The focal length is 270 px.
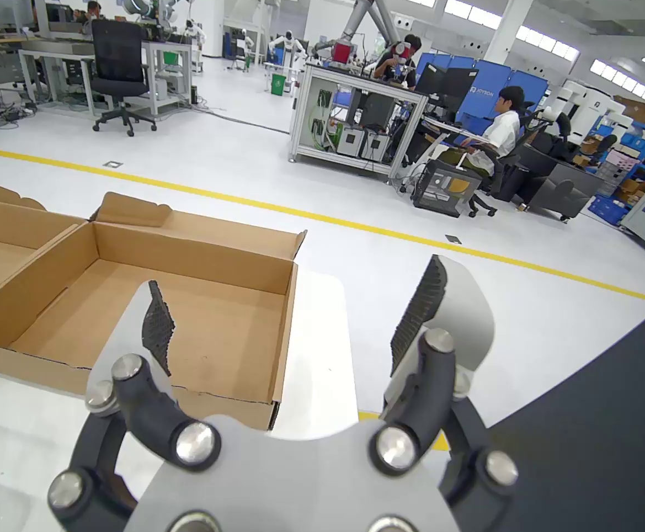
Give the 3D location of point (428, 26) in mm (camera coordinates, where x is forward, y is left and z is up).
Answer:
(5309, -2192, 4933)

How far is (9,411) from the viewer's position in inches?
8.33

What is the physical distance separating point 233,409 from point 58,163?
2.776 metres

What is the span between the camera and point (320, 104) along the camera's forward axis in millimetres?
2740

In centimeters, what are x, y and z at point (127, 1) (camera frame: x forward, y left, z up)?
(242.7, 208.9, 286.0)

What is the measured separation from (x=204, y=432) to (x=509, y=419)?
3.425 feet

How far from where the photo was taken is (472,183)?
9.165 feet

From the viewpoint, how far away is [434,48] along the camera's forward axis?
5.533 m

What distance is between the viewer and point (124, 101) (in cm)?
278.2

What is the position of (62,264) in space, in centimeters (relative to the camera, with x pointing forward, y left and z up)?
(31.8, 35.5, 0.1)

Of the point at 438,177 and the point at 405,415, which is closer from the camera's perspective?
the point at 405,415

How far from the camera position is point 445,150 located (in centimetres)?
290.3

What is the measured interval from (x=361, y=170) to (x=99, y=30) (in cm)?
304.6

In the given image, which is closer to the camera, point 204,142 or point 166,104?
point 204,142

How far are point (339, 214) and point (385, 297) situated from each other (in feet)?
3.064

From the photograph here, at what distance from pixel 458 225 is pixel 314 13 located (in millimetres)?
5276

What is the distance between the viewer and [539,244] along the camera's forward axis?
9.556ft

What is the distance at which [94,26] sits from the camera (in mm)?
2186

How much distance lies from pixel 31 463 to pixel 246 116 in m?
4.513

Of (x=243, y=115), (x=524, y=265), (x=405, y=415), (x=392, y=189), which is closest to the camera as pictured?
(x=405, y=415)

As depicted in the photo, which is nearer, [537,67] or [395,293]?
[395,293]

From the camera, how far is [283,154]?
2997 mm

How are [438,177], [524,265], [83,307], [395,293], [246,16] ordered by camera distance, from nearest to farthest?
[83,307]
[395,293]
[524,265]
[438,177]
[246,16]
